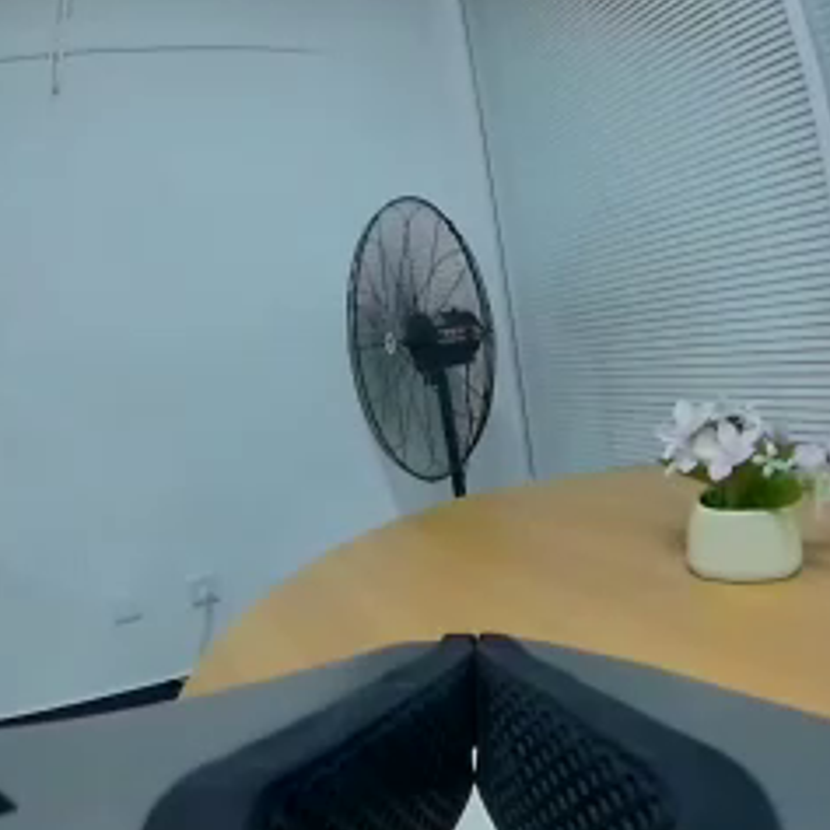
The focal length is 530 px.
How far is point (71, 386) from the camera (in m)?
1.342
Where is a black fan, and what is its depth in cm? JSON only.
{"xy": [422, 348], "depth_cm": 144.3}
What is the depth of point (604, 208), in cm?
129.8
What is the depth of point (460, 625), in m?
0.508
